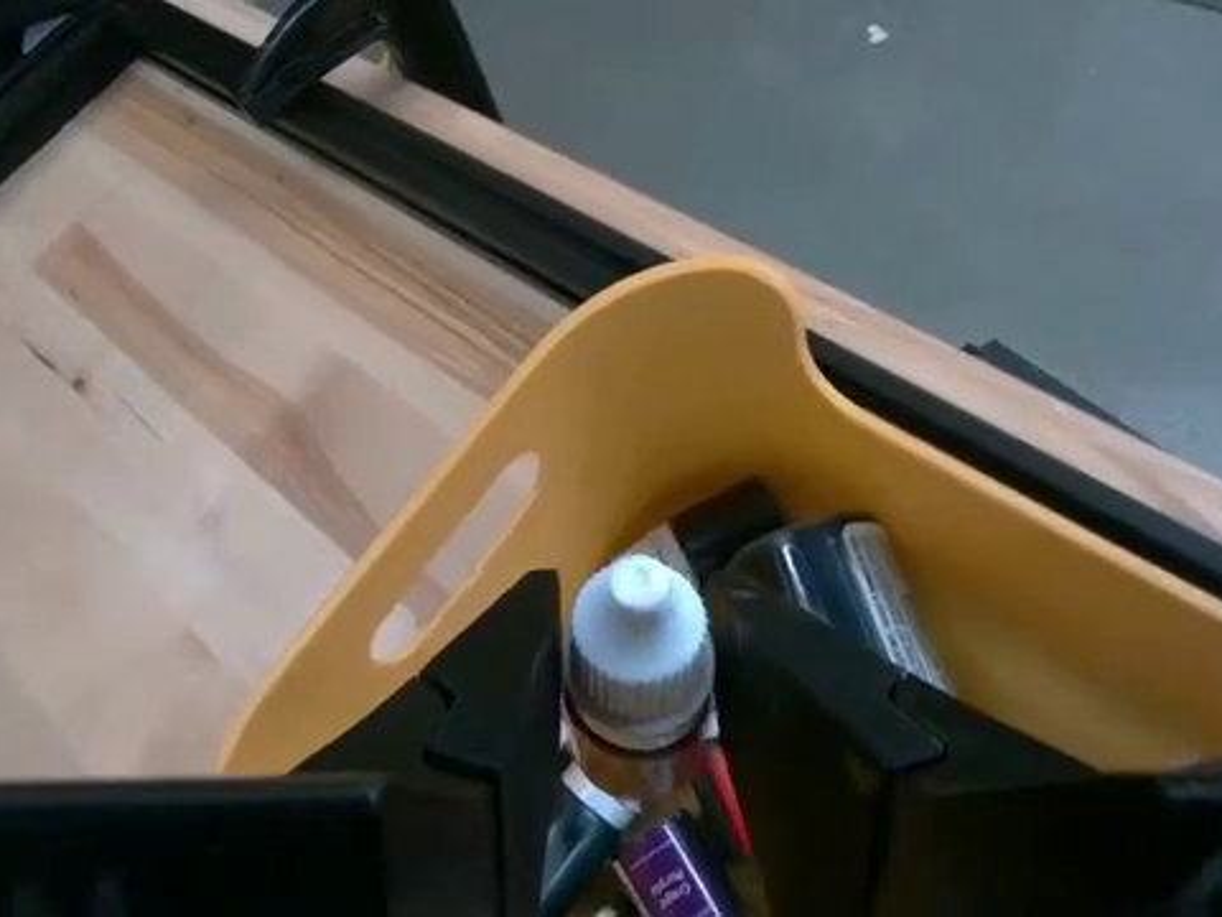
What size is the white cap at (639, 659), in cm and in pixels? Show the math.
Physical size ≈ 2.2 cm
Endpoints: (639, 556), (639, 750)
Size in pixels = 750 − 556 = 194 px
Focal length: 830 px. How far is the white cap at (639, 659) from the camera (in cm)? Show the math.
Distance = focal length × physical size ÷ size in pixels = 830 × 2.2 ÷ 194 = 9.4 cm
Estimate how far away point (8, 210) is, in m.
0.323
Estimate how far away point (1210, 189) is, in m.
1.150
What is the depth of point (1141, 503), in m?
0.177
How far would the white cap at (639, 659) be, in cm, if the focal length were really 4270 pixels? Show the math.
Distance = focal length × physical size ÷ size in pixels = 4270 × 2.2 ÷ 194 = 48.4 cm
